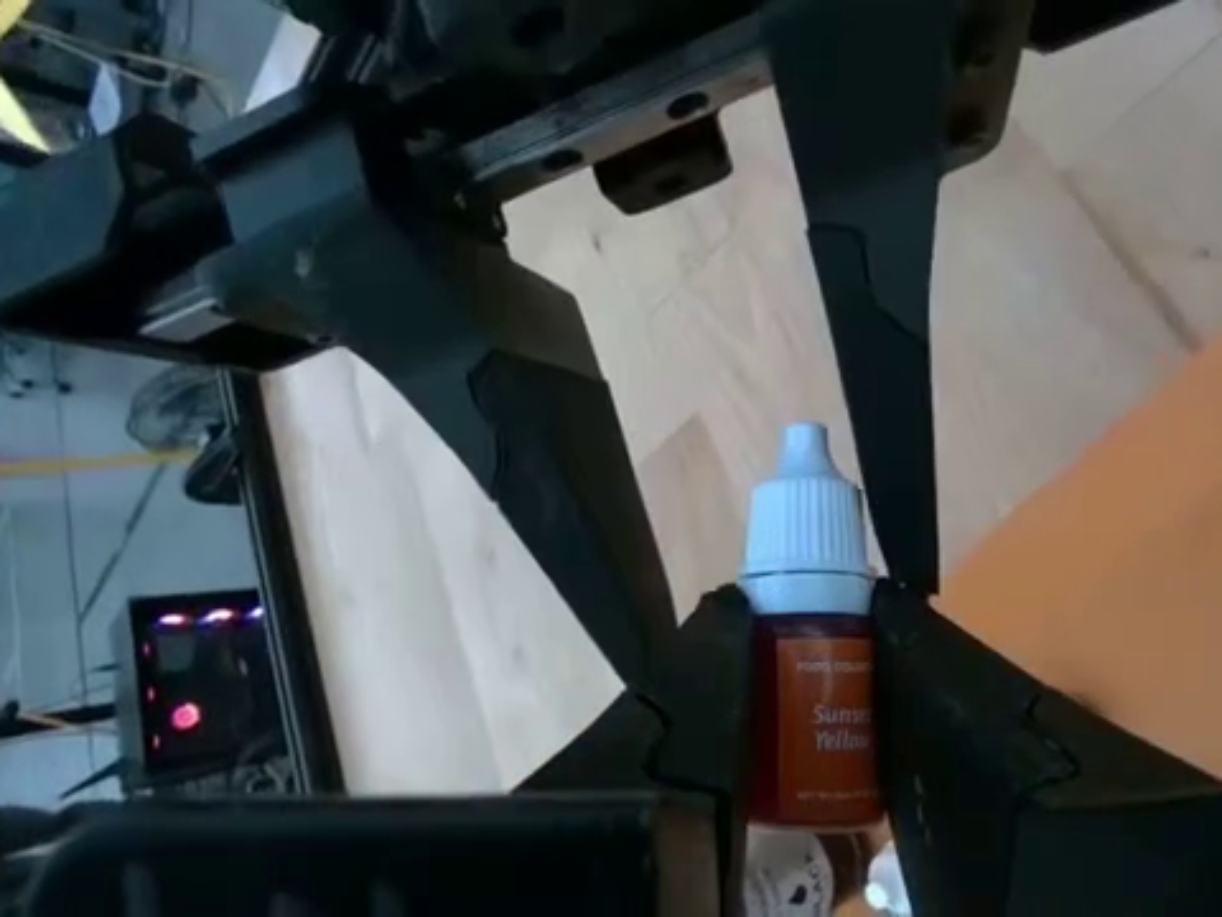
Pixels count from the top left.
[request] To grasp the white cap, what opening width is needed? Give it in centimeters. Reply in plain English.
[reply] 1.5 cm, roughly.
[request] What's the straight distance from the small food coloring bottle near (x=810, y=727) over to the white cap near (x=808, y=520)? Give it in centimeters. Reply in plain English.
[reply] approx 2.4 cm
